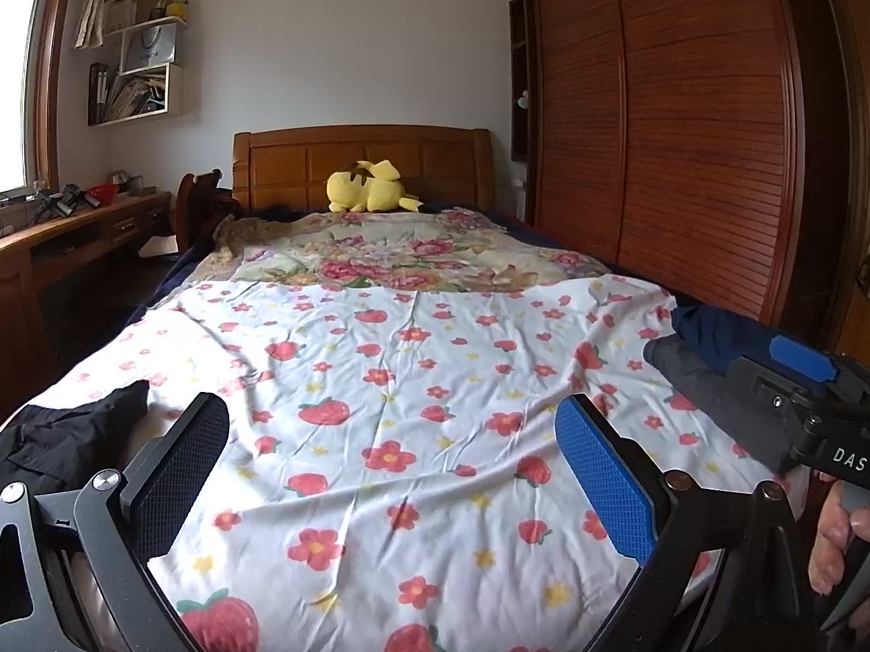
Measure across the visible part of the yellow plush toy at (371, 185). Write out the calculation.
Physical size ~ 39.7 cm
Opposite edges: (326, 186), (401, 185)
Size in pixels = sqrt((401 - 326)**2 + (186 - 185)**2) = 75 px
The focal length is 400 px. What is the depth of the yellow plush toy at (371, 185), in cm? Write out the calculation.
Depth = focal length * physical size / size in pixels = 400 * 39.7 / 75 = 211.7 cm
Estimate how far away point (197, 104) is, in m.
2.094
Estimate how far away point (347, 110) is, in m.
2.165
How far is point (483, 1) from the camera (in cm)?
197.3
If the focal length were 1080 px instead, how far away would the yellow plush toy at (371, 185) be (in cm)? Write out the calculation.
Depth = focal length * physical size / size in pixels = 1080 * 39.7 / 75 = 571.7 cm
